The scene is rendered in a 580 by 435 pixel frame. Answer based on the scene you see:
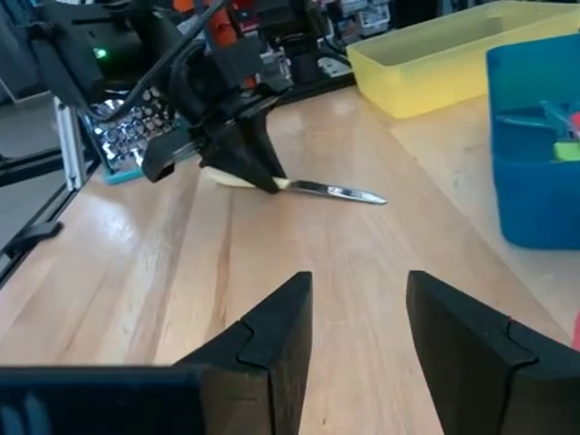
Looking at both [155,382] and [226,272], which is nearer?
[155,382]

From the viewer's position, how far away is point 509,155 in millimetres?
339

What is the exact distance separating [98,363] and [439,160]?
13.03 inches

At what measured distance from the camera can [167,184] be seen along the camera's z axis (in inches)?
20.04

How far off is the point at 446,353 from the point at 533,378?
28 millimetres

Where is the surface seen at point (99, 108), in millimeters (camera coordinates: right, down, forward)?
(-246, -142, 528)

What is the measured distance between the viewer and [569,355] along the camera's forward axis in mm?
57

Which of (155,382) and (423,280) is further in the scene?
(423,280)

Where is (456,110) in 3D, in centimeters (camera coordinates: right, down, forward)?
(20.2, -13.0, 45.8)

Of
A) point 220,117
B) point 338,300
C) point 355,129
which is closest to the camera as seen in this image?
point 338,300

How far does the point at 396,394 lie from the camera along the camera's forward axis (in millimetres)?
191

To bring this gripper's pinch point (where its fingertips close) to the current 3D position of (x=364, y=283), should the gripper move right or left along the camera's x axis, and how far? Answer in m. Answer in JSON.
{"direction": "right", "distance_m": 0.031}

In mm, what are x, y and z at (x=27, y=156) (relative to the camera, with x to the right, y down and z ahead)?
(-478, -112, 751)

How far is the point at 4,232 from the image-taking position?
0.542 metres

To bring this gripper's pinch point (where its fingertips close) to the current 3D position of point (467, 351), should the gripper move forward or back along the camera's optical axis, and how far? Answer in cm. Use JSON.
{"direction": "back", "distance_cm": 3.9}

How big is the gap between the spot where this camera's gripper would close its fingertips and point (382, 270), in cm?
16.6

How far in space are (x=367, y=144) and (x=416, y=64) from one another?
4.21 inches

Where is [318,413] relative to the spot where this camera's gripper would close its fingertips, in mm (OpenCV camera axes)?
(-5, 80, 88)

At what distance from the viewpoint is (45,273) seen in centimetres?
40.1

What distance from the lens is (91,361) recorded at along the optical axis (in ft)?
0.903

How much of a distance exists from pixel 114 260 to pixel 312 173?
0.215 meters

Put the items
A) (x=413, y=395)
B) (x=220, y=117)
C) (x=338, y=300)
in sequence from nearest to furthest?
(x=413, y=395) < (x=338, y=300) < (x=220, y=117)

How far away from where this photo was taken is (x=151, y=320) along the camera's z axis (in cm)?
29.3

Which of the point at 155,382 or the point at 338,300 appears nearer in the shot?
the point at 155,382

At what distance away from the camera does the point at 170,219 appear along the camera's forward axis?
0.425 metres

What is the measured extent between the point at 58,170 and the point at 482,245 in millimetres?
702

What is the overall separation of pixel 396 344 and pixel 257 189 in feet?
0.836
